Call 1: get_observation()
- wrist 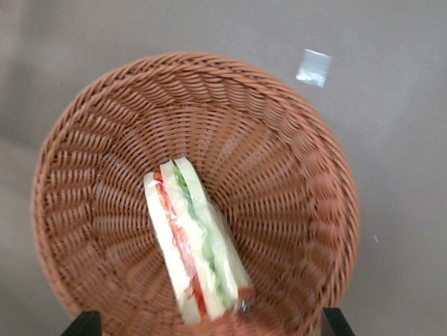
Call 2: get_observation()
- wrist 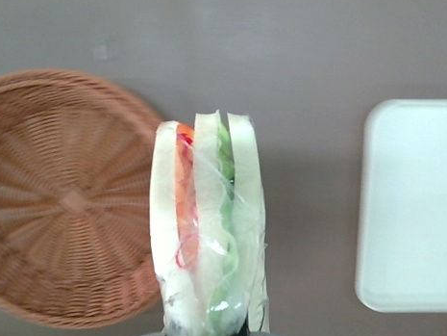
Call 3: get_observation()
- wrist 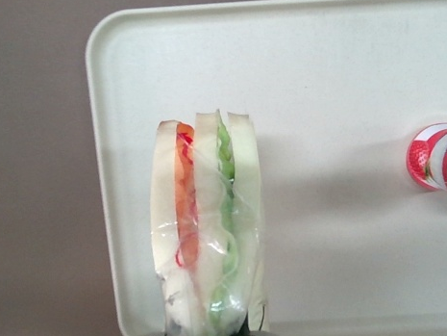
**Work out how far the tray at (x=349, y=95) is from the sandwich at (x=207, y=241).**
0.188 m

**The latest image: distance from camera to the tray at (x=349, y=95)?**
Maybe 0.273 m.

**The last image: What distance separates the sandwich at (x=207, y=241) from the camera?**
Maybe 0.134 m.

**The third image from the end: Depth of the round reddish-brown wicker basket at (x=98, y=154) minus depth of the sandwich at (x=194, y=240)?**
0.077 m more distance.

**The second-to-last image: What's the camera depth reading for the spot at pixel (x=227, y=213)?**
It's about 0.141 m away.

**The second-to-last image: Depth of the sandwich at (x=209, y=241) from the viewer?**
That's 0.133 m.

